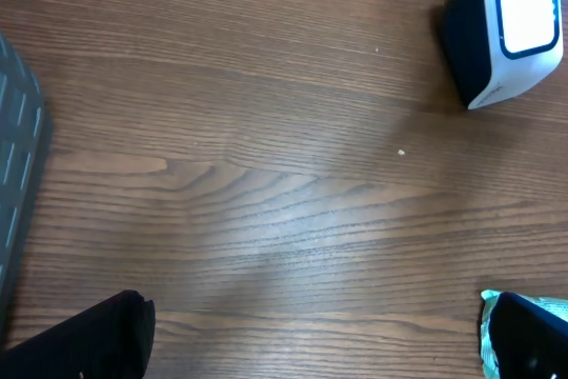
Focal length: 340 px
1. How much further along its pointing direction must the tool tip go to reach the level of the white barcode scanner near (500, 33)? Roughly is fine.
Roughly 0.26m
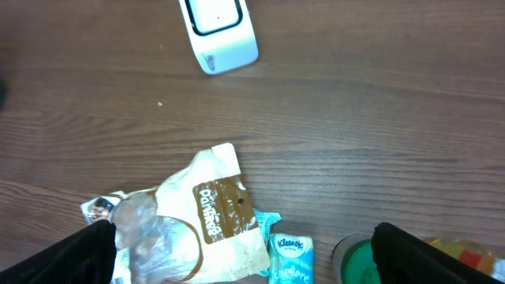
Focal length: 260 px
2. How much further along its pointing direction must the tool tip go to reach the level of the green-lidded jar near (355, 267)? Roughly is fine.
Roughly 0.09m
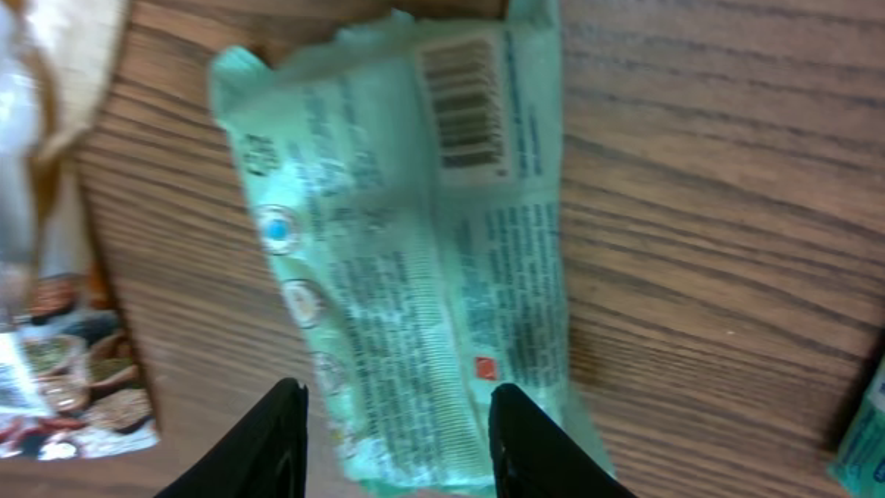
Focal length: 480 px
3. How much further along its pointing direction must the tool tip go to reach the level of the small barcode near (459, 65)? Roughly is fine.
Roughly 0.03m
